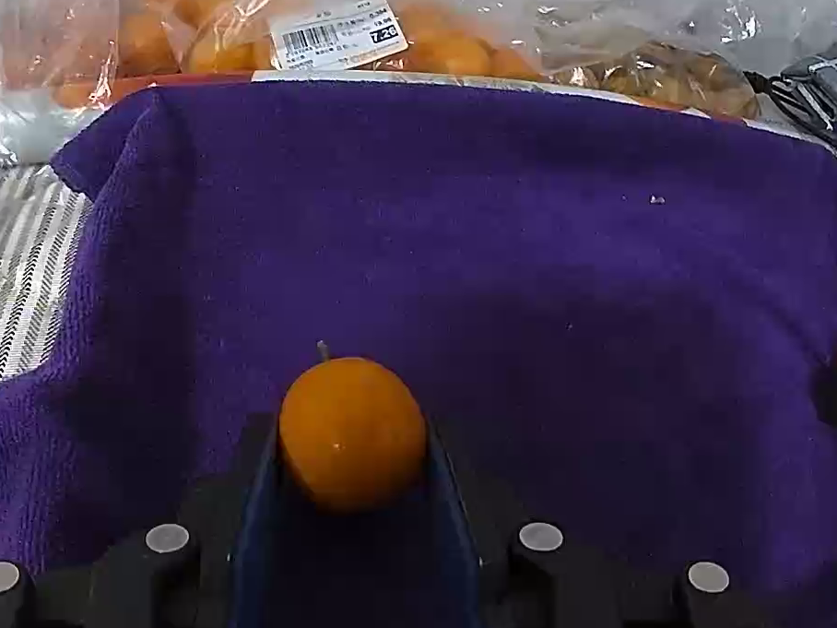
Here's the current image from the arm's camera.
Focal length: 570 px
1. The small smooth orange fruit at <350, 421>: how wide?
2.9 cm.
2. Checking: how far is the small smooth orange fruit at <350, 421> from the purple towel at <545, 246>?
11.3 cm.
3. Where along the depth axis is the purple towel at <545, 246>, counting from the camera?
18.8 cm.
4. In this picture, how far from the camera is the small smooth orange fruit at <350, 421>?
10.5 cm.
